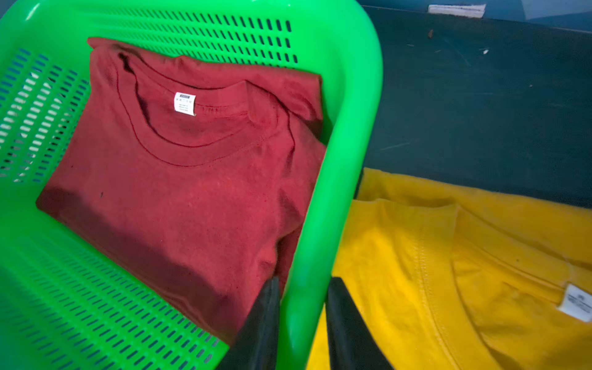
> In the robot's wrist image, does the tool tip move up or down to aim at the basket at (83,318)?
down
> How far would my fingertips travel in a straight line to get to the mustard yellow t-shirt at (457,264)? I need it in centimeters.
12.2
> Relative to the hand, does the basket fall on the left or right?
left
